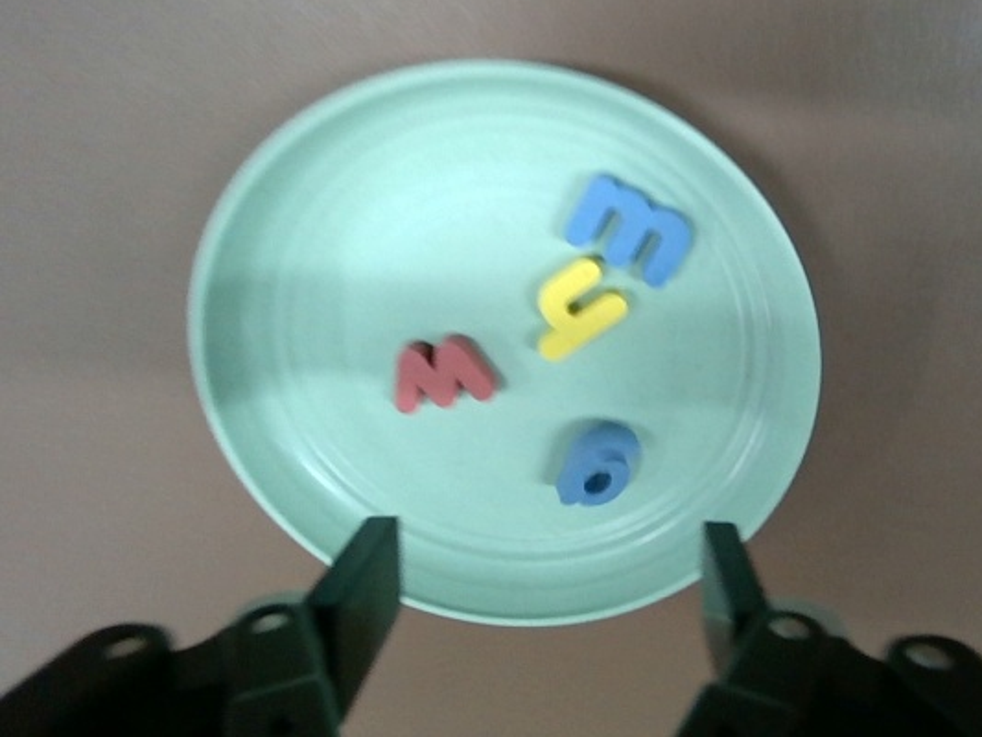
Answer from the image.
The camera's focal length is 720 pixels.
the small rounded blue letter width (centimeters): 2.4
the small rounded blue letter at (597, 461) to the green plate at (279, 222) dist (centimeters): 13.3
